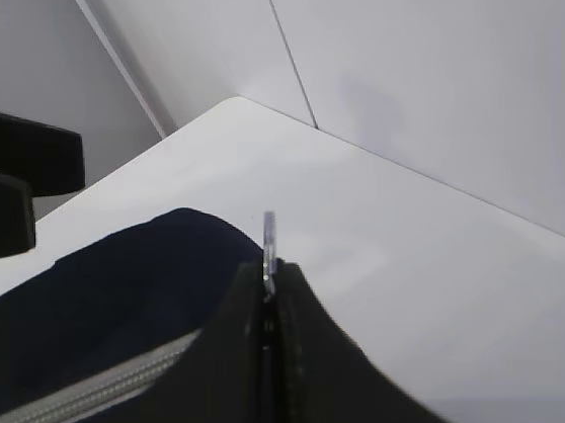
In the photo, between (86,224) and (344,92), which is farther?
(86,224)

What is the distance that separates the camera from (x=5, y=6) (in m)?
0.94

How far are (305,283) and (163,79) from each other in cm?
95.6

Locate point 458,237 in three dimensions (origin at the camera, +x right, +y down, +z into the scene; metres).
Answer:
(0.148, 0.022, 0.427)

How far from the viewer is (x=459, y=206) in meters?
0.45

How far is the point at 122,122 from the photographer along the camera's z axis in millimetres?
1192

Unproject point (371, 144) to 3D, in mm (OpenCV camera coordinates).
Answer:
(95, -72, 531)

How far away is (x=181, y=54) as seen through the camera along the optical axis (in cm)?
80.7

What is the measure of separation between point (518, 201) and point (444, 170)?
73 millimetres

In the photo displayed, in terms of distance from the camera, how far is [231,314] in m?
0.09

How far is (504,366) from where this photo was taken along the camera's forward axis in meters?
0.34

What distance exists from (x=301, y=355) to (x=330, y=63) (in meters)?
0.45

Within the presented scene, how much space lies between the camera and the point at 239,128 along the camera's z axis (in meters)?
0.69

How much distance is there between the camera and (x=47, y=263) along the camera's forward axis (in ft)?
2.02

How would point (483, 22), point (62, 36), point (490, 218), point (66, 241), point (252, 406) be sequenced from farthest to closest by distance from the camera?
point (62, 36), point (66, 241), point (490, 218), point (483, 22), point (252, 406)

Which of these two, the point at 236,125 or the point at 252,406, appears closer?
the point at 252,406

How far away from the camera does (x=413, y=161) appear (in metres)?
0.49

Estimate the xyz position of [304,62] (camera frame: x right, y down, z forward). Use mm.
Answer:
(23, -161, 529)

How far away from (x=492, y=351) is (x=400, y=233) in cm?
13.2

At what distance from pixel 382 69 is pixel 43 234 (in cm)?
49.9

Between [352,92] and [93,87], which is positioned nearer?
[352,92]

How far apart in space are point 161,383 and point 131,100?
3.944 feet

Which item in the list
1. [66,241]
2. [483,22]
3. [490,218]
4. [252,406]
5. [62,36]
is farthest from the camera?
[62,36]
